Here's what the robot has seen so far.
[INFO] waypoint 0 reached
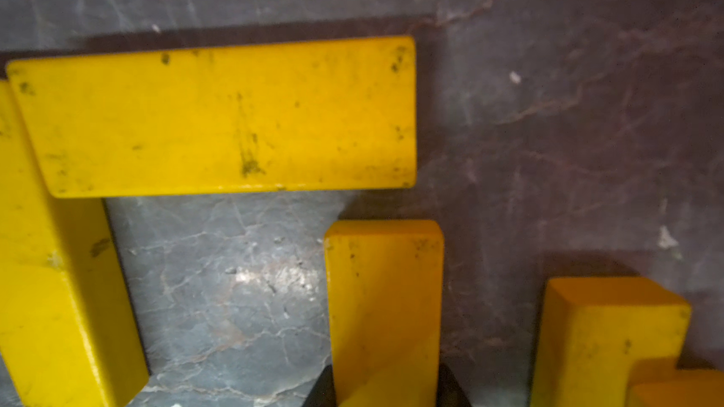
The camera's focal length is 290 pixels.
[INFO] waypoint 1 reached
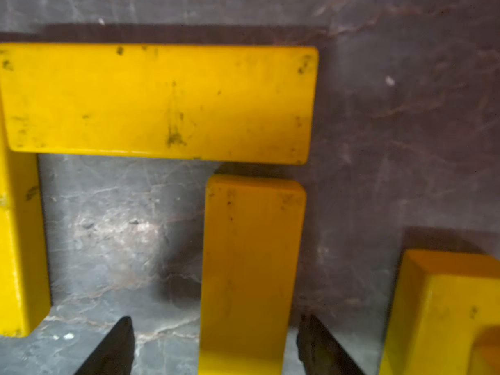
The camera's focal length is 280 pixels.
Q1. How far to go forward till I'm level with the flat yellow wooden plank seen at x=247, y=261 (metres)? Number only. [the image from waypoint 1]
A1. 0.006

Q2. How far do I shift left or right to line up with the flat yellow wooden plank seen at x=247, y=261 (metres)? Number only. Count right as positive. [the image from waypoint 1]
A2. 0.010

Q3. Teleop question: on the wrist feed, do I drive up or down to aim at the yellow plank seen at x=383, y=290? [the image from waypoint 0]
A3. up

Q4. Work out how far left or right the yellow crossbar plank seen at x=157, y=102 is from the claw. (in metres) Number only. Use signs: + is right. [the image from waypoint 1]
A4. -0.017

